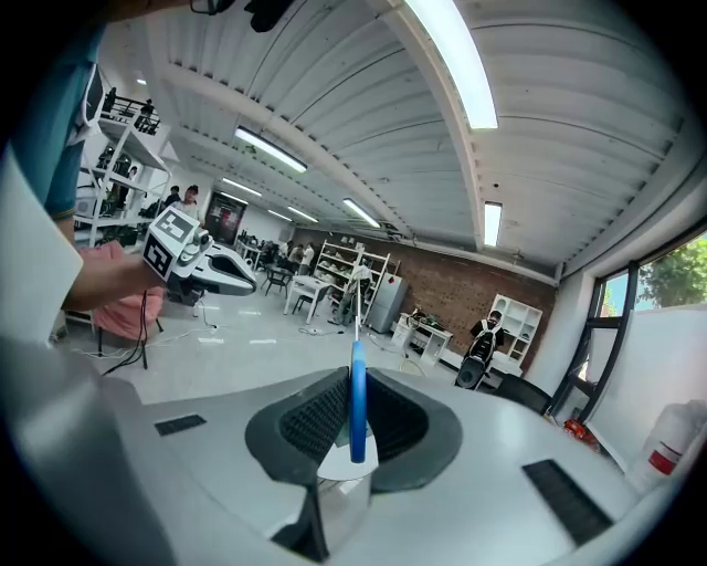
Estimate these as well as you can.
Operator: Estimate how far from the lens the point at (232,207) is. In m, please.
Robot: 5.251 m.
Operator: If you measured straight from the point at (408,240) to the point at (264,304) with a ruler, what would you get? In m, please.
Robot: 4.345 m.
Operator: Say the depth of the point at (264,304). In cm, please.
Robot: 362.1 cm.
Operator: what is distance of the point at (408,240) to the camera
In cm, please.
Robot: 487.8 cm.
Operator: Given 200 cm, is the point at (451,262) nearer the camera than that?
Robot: Nope.
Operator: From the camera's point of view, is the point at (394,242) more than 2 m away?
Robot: Yep.
